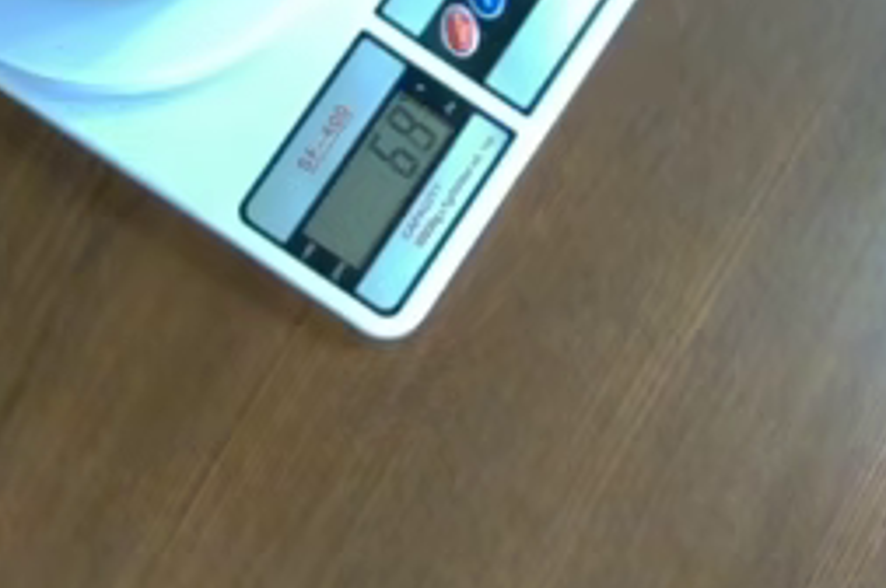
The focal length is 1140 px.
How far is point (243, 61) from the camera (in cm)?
33.6
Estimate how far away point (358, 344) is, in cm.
34.8
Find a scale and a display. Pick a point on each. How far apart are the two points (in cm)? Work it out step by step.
Scale: pixel (323, 92), depth ~ 33.8 cm
Display: pixel (400, 148), depth ~ 33.8 cm
Difference across the image ~ 2.8 cm
Depth difference = 33.8 - 33.8 = 0.0 cm
Straight-line distance = sqrt(difference across the image**2 + depth difference**2) = sqrt(2.8**2 + 0.0**2) = 2.8 cm
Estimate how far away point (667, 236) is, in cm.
34.8
